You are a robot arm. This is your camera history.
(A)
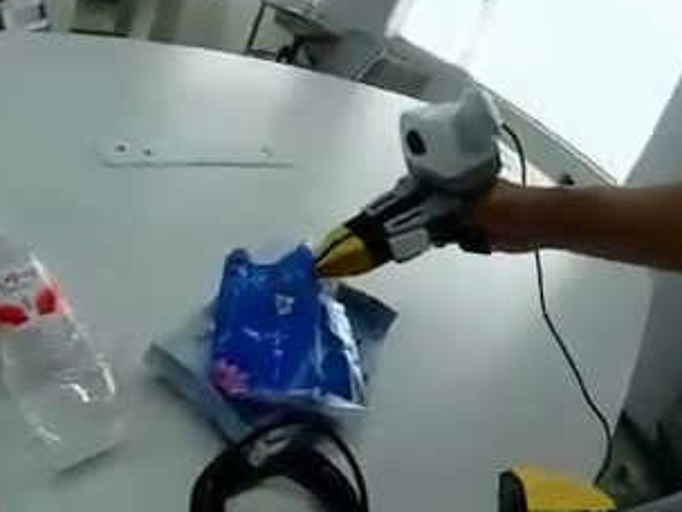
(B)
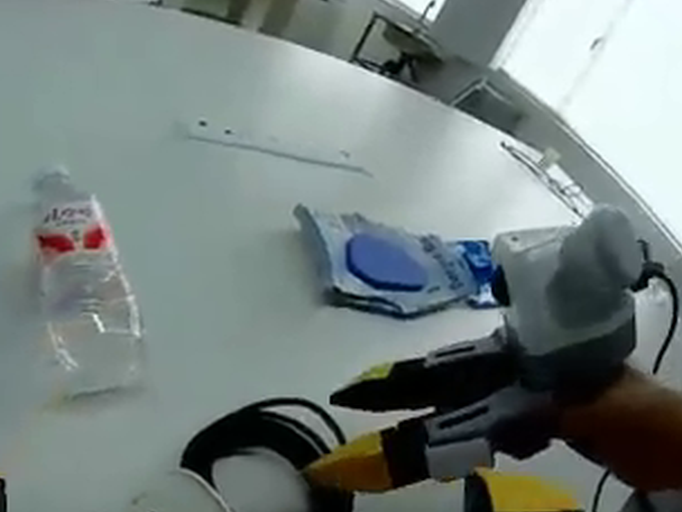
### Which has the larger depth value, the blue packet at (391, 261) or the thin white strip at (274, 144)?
The thin white strip

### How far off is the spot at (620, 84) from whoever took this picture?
Approx. 223.5 centimetres

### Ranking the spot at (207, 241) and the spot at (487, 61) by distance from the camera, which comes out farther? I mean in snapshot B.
The spot at (487, 61)

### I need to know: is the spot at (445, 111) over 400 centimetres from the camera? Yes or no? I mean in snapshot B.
No

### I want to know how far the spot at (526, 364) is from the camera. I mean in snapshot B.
Approx. 21.9 centimetres

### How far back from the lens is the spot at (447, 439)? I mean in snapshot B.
Approx. 21.5 centimetres

